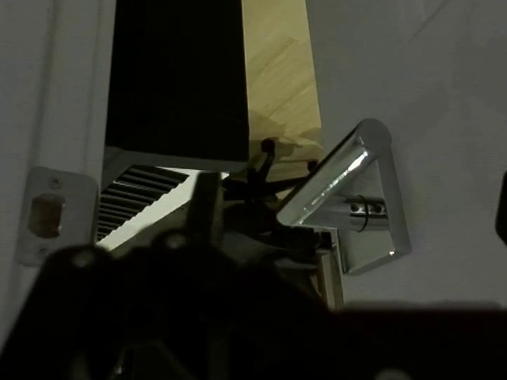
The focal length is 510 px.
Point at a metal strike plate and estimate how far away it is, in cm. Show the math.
Position in the image: (60, 191)
Opposite edges: (21, 214), (93, 226)
Span in pixels = sqrt((93 - 21)^2 + (226 - 214)^2) = 73 px
Actual span ≈ 4.0 cm
Distance from the camera = focal length * actual span / span in pixels = 510 * 4.0 / 73 = 27.9 cm
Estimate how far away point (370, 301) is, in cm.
32.6
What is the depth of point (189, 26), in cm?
79.4
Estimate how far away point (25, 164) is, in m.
0.295
